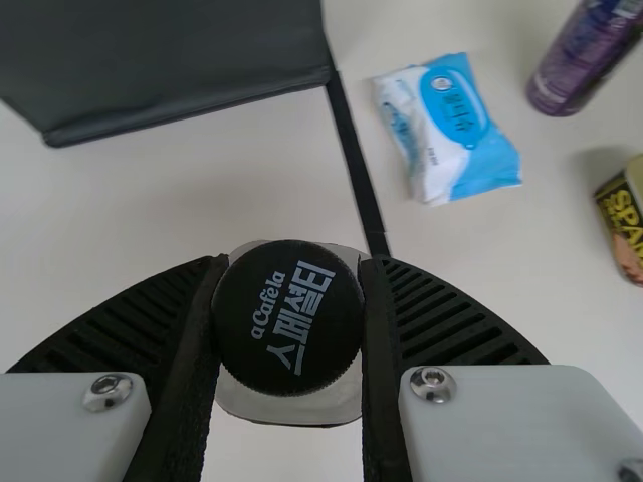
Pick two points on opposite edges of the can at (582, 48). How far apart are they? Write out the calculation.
Real size ≈ 5.1 cm
Edge pixels: (562, 32), (612, 73)
Size in the image = √((612 − 562)² + (73 − 32)²) = 65 px
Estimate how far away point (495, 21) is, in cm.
41.3
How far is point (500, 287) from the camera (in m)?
0.33
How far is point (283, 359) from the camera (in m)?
0.09
